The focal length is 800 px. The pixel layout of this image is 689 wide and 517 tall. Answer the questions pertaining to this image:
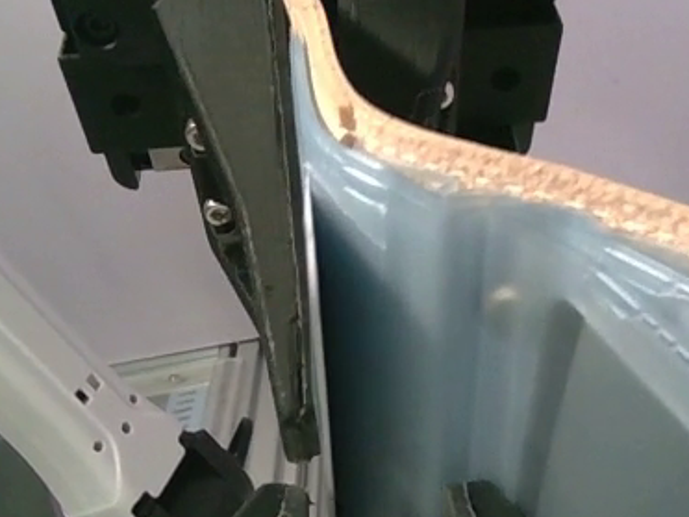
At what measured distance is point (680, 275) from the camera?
0.215 ft

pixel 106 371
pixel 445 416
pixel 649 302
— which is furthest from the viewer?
pixel 106 371

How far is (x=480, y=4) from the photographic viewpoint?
0.520 ft

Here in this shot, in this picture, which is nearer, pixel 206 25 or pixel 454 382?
pixel 454 382

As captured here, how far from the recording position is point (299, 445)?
0.11 meters

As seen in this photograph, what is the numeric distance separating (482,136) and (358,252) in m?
0.10

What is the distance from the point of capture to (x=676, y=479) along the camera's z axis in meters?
0.07

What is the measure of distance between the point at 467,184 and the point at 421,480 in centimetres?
3.9

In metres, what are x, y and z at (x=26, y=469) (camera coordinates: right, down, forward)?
(-0.278, 0.185, 0.709)

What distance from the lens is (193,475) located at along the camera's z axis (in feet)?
1.46

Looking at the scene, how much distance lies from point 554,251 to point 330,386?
42 millimetres

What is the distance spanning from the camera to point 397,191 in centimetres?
8.1

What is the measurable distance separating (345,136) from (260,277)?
4.0 cm

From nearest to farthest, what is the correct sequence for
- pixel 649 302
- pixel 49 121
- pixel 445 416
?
1. pixel 649 302
2. pixel 445 416
3. pixel 49 121

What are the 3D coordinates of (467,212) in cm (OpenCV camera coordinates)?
(1.2, -0.5, 7.7)

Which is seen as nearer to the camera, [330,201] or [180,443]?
[330,201]

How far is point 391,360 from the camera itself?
0.09 meters

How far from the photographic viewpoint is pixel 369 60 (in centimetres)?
12.9

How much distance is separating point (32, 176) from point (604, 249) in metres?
0.70

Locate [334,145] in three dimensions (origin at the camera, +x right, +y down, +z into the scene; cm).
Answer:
(-0.1, -1.2, 8.6)

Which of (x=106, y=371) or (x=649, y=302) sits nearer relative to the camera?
(x=649, y=302)

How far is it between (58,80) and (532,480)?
0.65m

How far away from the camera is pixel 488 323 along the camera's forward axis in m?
0.08
